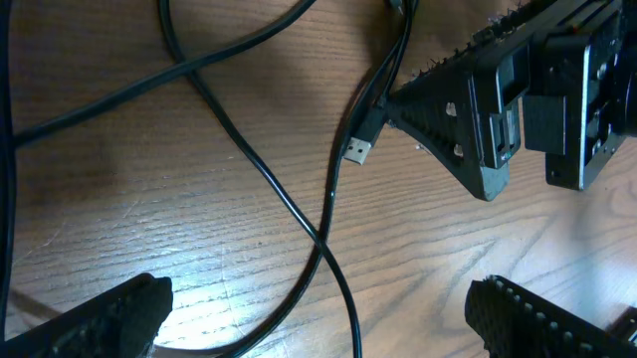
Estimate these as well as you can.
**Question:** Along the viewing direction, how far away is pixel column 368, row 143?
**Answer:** About 17.9 centimetres

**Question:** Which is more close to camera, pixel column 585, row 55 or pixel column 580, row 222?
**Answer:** Pixel column 585, row 55

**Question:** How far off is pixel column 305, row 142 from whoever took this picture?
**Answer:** About 16.9 centimetres

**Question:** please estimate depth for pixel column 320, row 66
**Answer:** About 17.0 centimetres

